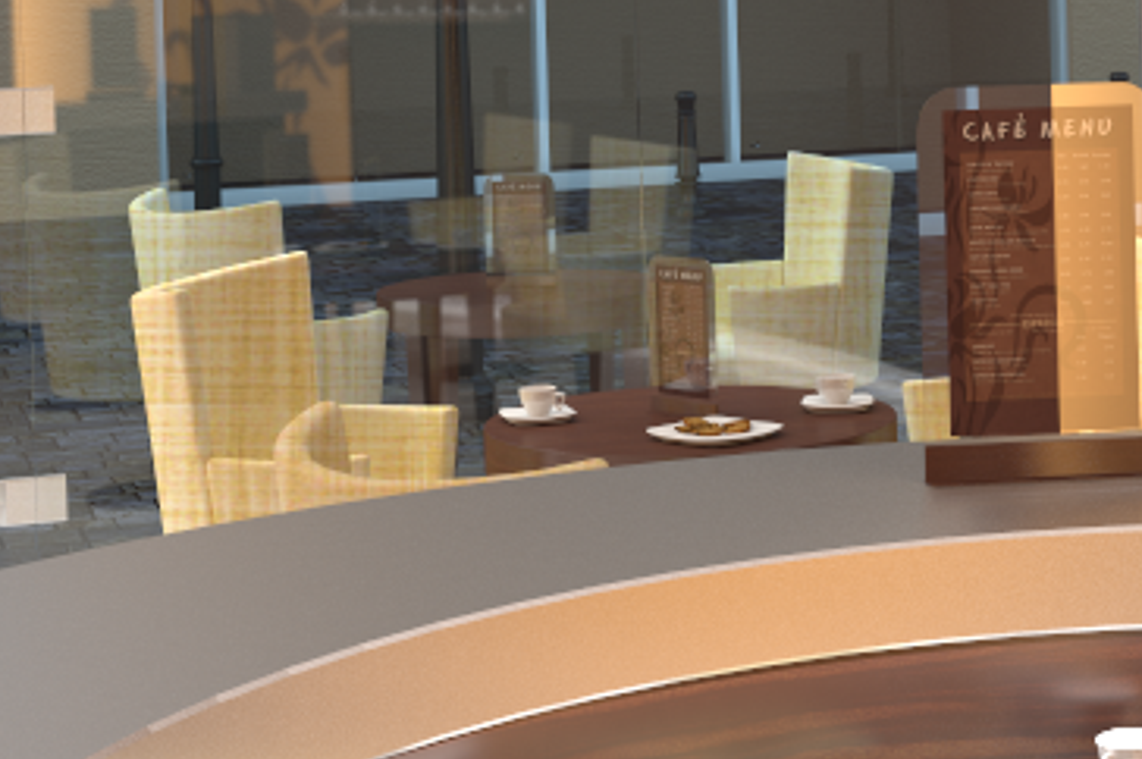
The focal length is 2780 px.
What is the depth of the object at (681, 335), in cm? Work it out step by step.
Edge pixels: (681, 256), (681, 394)
Real span: about 29.3 cm
Apparent span = 394 - 256 = 138 px
Distance = focal length * real span / apparent span = 2780 * 29.3 / 138 = 590.2 cm
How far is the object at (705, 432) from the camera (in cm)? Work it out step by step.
Edge pixels: (645, 432), (780, 428)
Real span: about 27.4 cm
Apparent span = sqrt((780 - 645)^2 + (432 - 428)^2) = 135 px
Distance = focal length * real span / apparent span = 2780 * 27.4 / 135 = 564.2 cm
